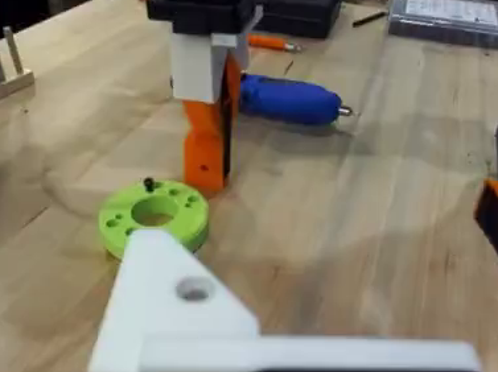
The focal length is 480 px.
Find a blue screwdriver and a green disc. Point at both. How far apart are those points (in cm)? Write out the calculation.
Blue screwdriver: at (289, 100), depth: about 53.3 cm
Green disc: at (169, 206), depth: about 40.9 cm
Gap in the image plane: about 15.4 cm
Depth gap = 53.3 - 40.9 = 12.4 cm
Total distance = sqrt(gap in the image plane^2 + depth gap^2) = sqrt(15.4^2 + 12.4^2) = 19.8 cm
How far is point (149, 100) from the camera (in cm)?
58.7
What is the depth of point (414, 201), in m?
0.454
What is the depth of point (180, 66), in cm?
35.4
